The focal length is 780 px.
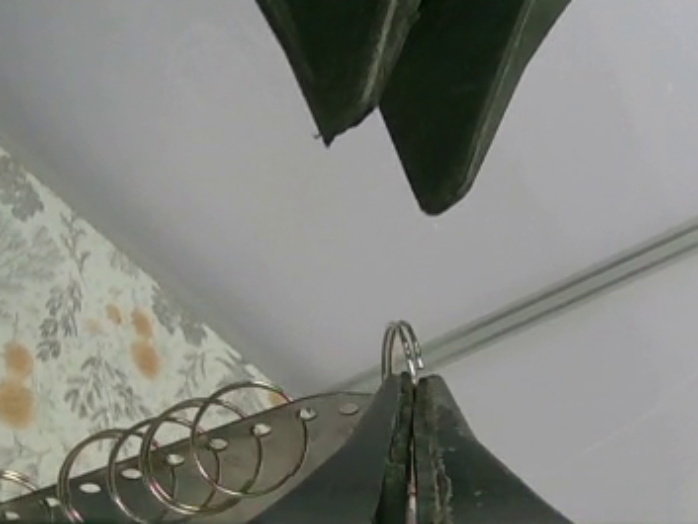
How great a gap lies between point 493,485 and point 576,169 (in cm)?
84.9

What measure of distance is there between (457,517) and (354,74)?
104mm

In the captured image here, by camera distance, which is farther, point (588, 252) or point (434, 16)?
point (588, 252)

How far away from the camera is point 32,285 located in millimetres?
690

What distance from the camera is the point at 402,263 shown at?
0.97 meters

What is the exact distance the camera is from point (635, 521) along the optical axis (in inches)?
30.76

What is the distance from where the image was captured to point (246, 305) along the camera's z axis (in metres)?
0.99

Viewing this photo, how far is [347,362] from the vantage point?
42.33 inches

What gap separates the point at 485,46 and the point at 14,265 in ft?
1.91

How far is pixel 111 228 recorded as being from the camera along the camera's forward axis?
0.90 m

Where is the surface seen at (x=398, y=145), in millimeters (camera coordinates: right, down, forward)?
(13, -30, 199)

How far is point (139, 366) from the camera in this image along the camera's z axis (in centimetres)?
76.7

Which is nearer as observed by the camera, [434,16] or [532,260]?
[434,16]

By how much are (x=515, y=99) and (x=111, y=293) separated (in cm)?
46.1

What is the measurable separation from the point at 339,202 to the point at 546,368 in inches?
13.31

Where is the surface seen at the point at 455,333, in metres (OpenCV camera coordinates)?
(0.147, 0.097, 1.047)

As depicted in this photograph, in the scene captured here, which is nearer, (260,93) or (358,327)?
(260,93)

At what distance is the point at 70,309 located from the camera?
2.353 ft

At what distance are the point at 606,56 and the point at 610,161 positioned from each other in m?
0.13

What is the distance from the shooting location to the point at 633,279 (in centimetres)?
97.5

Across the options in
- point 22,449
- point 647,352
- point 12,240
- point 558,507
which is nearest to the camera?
point 22,449

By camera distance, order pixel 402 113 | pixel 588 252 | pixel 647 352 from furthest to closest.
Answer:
1. pixel 588 252
2. pixel 647 352
3. pixel 402 113

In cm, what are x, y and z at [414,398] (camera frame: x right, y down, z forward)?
(1.1, 2.3, 12.8)
